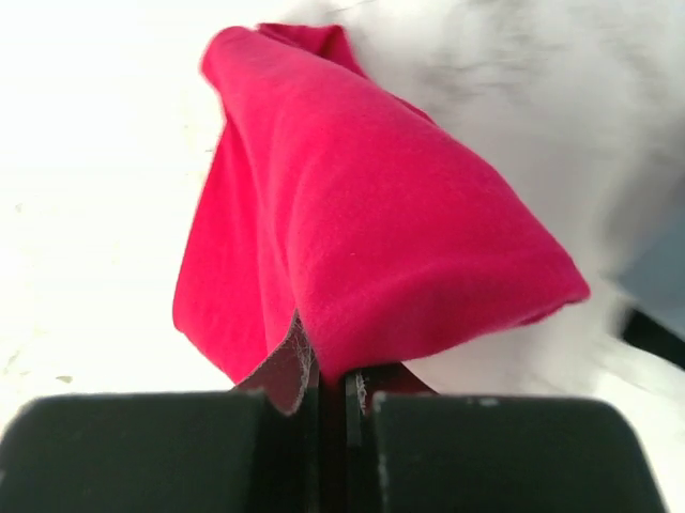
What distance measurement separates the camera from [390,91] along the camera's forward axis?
24.7 centimetres

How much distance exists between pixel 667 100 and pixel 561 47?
0.058 m

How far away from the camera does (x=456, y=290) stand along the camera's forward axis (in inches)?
4.07

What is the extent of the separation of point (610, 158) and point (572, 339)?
10.0cm

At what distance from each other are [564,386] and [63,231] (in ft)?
1.270

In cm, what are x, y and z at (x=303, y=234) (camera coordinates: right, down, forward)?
(-1.1, -0.7, 11.9)

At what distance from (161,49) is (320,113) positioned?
0.692 ft

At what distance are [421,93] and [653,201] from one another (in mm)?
135

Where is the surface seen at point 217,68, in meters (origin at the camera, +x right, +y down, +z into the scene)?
(-0.067, -0.103, 0.226)

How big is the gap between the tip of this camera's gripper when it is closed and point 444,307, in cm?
5.4

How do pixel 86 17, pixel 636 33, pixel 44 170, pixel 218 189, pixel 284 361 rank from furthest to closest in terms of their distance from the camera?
1. pixel 44 170
2. pixel 86 17
3. pixel 218 189
4. pixel 636 33
5. pixel 284 361

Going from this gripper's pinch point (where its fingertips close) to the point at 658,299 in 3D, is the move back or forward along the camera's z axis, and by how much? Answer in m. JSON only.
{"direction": "forward", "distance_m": 0.022}

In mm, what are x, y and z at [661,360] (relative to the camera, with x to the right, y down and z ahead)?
(172, 55, 221)

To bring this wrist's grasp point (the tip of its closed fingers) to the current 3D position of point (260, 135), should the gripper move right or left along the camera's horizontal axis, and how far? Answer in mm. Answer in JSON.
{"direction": "left", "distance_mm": 31}

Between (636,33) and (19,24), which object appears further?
(19,24)

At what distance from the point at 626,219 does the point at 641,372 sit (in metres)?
0.084

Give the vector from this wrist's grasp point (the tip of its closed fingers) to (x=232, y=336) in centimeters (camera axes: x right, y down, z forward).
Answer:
(-6.7, 3.0, 12.0)

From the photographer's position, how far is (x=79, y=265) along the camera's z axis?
1.130ft

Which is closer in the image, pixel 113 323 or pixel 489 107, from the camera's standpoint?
pixel 489 107

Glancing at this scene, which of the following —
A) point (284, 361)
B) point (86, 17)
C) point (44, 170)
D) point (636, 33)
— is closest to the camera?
point (284, 361)

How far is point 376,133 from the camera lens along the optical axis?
0.434ft

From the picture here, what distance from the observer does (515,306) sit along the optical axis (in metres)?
0.108

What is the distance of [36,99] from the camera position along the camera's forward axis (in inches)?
13.20

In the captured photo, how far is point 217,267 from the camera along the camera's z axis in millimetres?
273

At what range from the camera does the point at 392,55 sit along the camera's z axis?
0.244 m

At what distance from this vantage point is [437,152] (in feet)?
0.409

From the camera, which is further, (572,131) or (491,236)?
(572,131)
